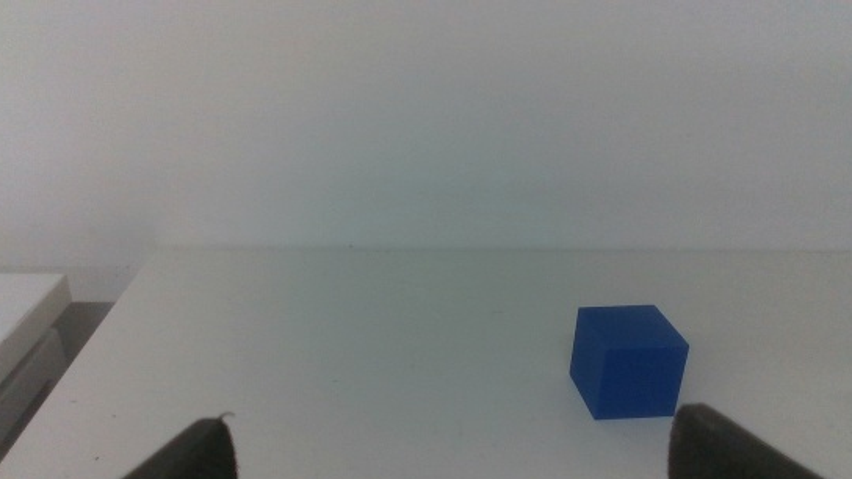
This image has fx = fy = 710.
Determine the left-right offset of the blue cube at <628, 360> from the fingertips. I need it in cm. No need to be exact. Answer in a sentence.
Laterally, the blue cube at <628, 360> lies away from the gripper tips by 11 cm to the right.
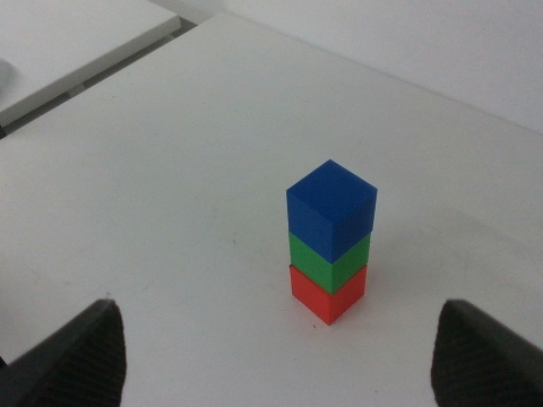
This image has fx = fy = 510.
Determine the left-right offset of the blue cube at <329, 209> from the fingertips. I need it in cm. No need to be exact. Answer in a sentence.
Laterally, the blue cube at <329, 209> lies away from the gripper tips by 5 cm to the right.
